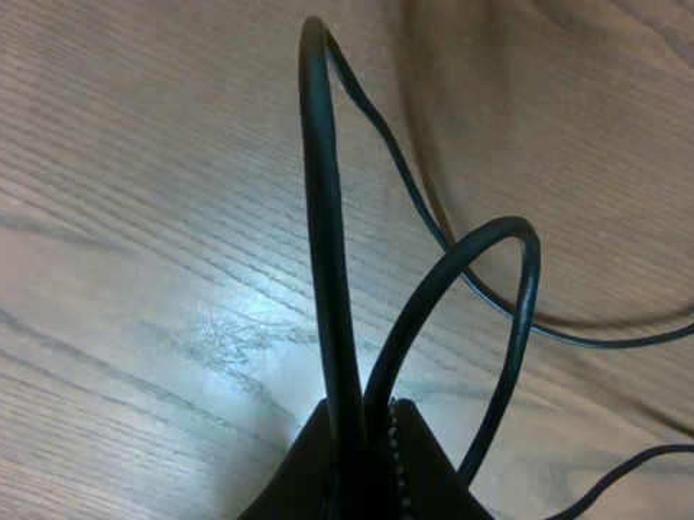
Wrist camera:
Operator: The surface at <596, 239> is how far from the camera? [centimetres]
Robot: 23.7 cm, roughly.
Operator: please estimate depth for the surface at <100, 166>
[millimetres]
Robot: 242 mm.
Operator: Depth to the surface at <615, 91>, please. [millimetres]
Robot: Somewhere near 221 mm.
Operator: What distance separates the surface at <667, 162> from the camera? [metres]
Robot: Close to 0.227 m.
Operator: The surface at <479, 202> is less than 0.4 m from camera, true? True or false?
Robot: True.
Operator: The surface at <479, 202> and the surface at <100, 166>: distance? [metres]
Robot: About 0.193 m, straight-line.
